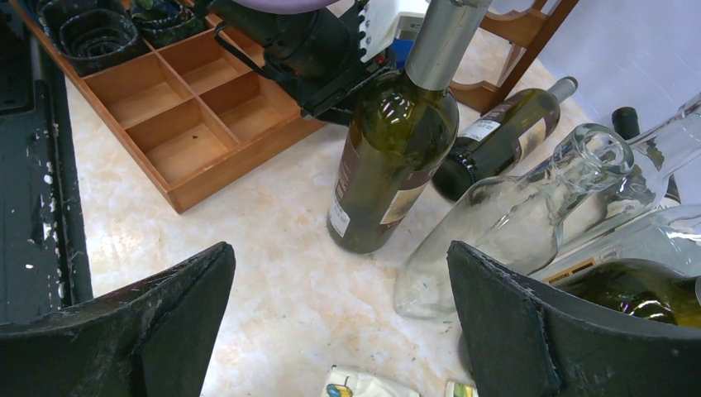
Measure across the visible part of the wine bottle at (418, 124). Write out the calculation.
True size ≈ 6.9 cm
Endpoints: (357, 104), (454, 137)
Size in pixels = √((454 - 357)² + (137 - 104)²) = 102 px
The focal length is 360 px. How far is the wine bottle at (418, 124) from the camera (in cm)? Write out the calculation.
Depth = focal length × true size / size in pixels = 360 × 6.9 / 102 = 24.4 cm
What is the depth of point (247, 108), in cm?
45.4
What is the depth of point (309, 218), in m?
0.401
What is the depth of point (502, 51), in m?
0.613
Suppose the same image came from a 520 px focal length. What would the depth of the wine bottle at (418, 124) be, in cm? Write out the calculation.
Depth = focal length × true size / size in pixels = 520 × 6.9 / 102 = 35.2 cm
